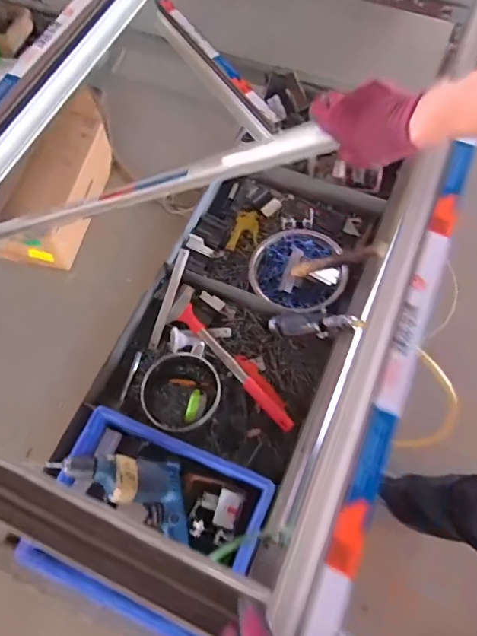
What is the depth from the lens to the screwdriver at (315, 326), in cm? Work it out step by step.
Opposite edges: (267, 324), (363, 326)
True size parallel to the image plane ≈ 17.5 cm
Size in the image = √((363 - 267)² + (326 - 324)²) = 96 px
Focal length ≈ 480 px
Distance from the camera = focal length × true size / size in the image = 480 × 17.5 / 96 = 87.5 cm
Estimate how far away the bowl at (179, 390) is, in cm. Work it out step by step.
Opposite edges: (138, 393), (221, 392)
True size parallel to the image plane ≈ 15.6 cm
Size in the image = √((221 - 138)² + (393 - 392)²) = 83 px
Distance from the camera = focal length × true size / size in the image = 480 × 15.6 / 83 = 90.2 cm
